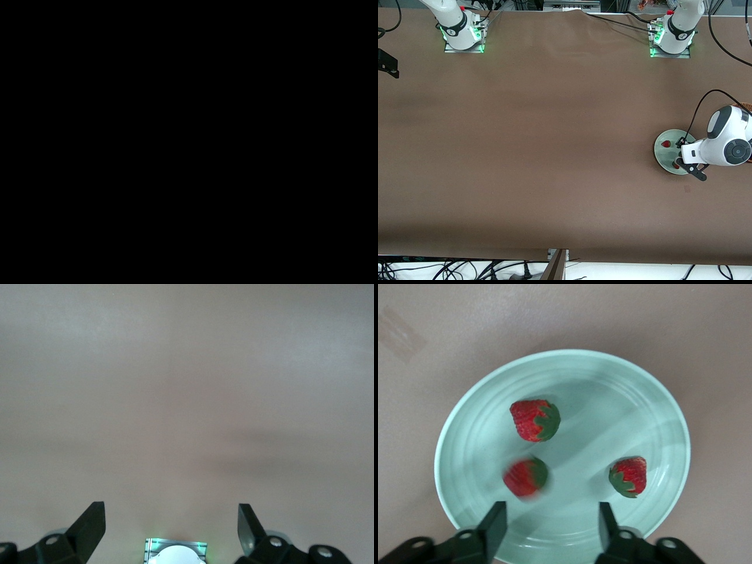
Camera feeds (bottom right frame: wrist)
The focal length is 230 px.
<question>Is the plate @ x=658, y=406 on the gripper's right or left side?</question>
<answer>right</answer>
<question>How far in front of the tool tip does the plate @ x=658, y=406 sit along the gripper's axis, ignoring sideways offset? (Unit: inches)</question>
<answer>about 0.5 in</answer>
